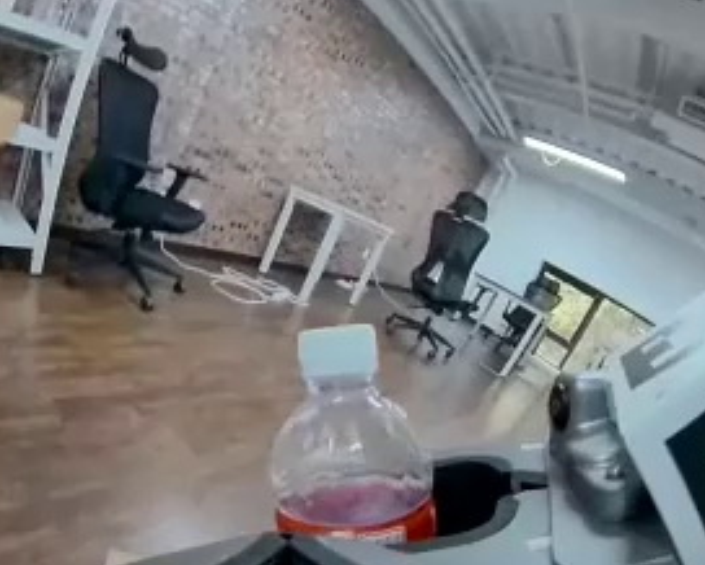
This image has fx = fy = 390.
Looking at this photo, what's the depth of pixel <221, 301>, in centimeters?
216.2 cm

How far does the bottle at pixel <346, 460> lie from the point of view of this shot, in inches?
5.1 in

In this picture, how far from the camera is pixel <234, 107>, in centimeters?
253.5 cm

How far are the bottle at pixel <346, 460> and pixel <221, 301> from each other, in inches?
85.3 in

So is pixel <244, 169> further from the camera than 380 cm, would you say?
no

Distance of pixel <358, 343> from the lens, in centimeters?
14.5 cm

